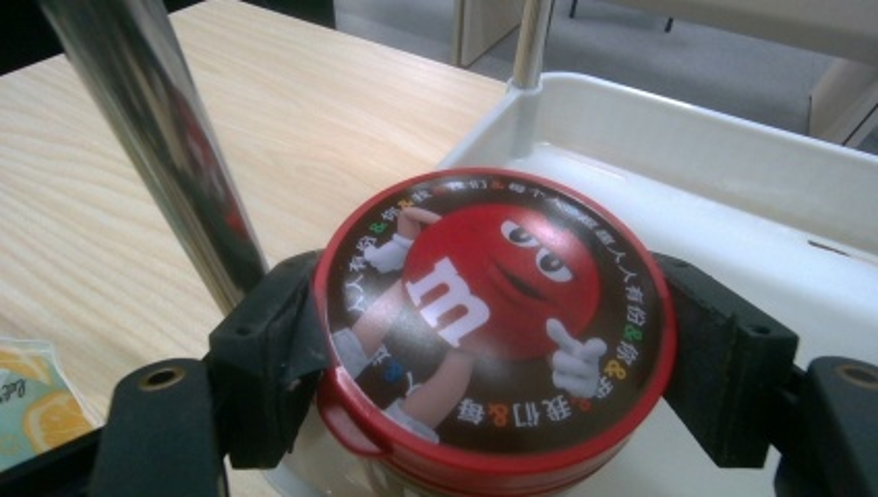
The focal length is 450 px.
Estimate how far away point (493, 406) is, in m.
0.068
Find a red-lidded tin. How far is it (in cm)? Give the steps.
Position in the image: (491, 290)
Edges: (330, 331), (674, 331)
Span in the image = 674 - 330 = 344 px
Physical span: about 6.0 cm
Distance = focal length * physical span / span in the image = 450 * 6.0 / 344 = 7.8 cm
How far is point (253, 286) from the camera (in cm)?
7.6
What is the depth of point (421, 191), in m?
0.096
